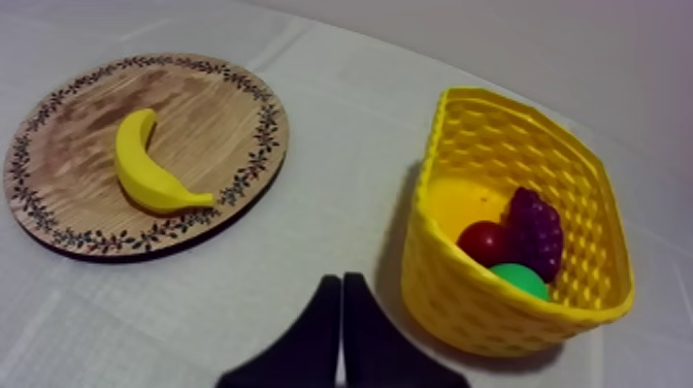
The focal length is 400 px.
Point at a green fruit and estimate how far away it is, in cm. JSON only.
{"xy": [528, 277], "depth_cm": 27.2}
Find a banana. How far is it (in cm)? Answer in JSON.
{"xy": [153, 186], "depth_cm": 27.8}
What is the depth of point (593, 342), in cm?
30.6
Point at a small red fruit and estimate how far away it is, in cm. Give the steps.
Position in the image: (482, 241)
Edge pixels: (467, 228), (508, 257)
Size in pixels = √((508 - 467)² + (257 - 228)²) = 50 px
Real size ≈ 4.2 cm
Distance from the camera = focal length × real size / size in pixels = 400 × 4.2 / 50 = 33.6 cm
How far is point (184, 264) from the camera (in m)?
0.277
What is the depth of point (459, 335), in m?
0.256
